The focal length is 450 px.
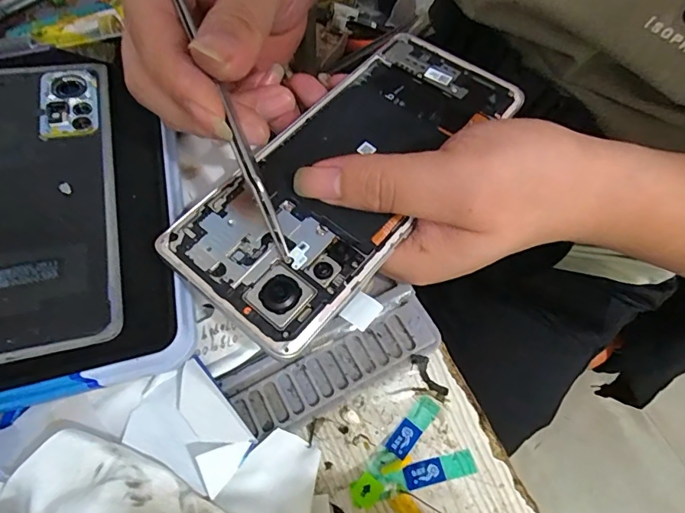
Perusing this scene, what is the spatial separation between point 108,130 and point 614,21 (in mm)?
256

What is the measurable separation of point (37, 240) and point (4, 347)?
0.047 m

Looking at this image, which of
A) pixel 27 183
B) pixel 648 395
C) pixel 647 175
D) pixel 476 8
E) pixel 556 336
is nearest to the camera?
pixel 647 175

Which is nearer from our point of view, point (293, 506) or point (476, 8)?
point (293, 506)

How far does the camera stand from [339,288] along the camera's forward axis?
6.49 inches

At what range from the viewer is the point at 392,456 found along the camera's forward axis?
17.2 cm

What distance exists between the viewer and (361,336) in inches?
7.51

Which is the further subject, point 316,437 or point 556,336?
point 556,336

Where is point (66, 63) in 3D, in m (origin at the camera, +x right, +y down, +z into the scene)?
(-0.147, -0.103, 0.239)

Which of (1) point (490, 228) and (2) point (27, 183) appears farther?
(2) point (27, 183)

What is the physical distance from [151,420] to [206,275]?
5.8 cm

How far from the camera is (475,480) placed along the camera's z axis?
0.169 m

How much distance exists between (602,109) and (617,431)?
2.523 ft

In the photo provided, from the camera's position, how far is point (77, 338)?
6.83 inches

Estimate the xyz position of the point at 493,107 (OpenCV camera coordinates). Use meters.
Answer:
(0.068, -0.068, 0.203)

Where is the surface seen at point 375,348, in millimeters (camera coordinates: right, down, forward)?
(14, 39, 189)

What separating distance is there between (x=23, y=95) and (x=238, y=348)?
0.175 m

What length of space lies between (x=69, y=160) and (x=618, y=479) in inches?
37.16

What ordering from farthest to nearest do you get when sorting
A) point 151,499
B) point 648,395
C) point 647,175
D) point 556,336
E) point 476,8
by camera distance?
point 648,395 → point 556,336 → point 476,8 → point 647,175 → point 151,499

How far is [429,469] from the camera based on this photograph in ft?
0.559

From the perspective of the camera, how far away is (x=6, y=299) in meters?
0.177

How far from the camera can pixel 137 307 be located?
0.179 meters

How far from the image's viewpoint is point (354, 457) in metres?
0.173
